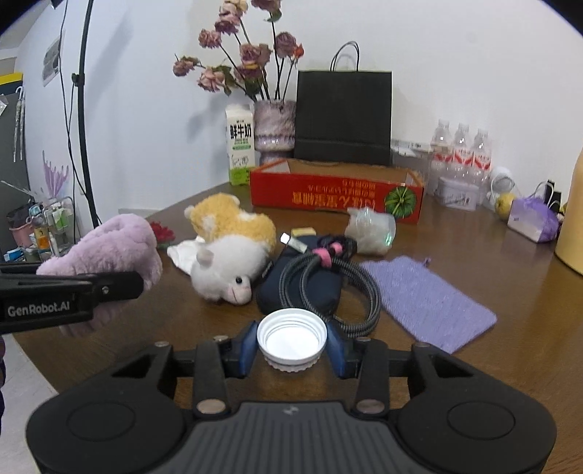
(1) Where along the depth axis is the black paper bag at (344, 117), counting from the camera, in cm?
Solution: 61.3 centimeters
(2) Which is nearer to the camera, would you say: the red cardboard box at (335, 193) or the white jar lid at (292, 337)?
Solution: The white jar lid
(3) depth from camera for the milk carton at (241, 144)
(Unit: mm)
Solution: 688 millimeters
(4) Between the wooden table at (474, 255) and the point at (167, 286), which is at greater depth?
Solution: The wooden table at (474, 255)
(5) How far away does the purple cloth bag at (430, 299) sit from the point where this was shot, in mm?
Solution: 244 millimeters
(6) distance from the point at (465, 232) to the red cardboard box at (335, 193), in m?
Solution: 0.263 meters
